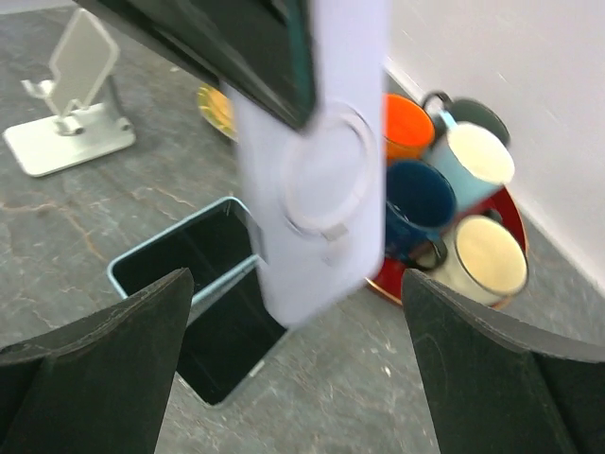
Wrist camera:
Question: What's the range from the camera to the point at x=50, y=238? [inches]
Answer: ~13.3 inches

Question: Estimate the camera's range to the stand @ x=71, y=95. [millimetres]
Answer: ~336 millimetres

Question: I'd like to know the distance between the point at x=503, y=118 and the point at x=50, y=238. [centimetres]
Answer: ~60.2 centimetres

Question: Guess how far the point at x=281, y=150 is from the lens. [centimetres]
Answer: ~14.0 centimetres

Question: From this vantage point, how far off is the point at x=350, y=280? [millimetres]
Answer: ~195 millimetres

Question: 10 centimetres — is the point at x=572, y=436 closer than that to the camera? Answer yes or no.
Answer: Yes

